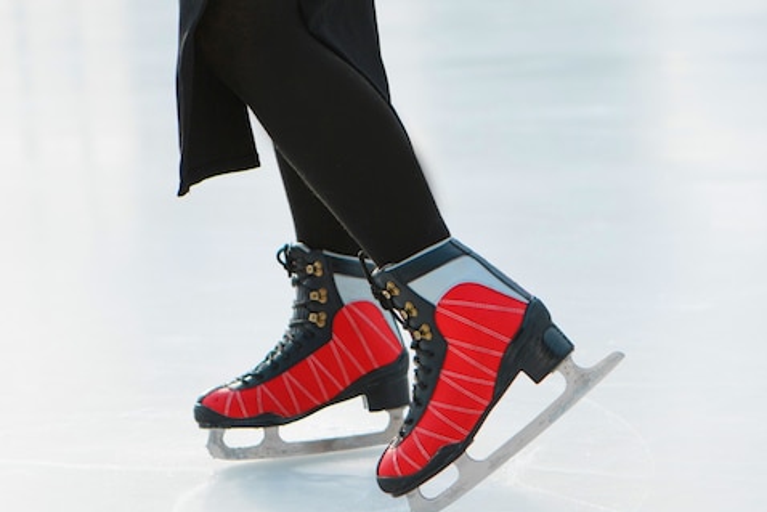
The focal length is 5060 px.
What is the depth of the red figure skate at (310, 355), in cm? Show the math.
Edges: (297, 243), (297, 456)
True size: about 25.6 cm
Size in pixels = 456 - 243 = 213 px
Distance from the camera = focal length * true size / size in pixels = 5060 * 25.6 / 213 = 608.2 cm
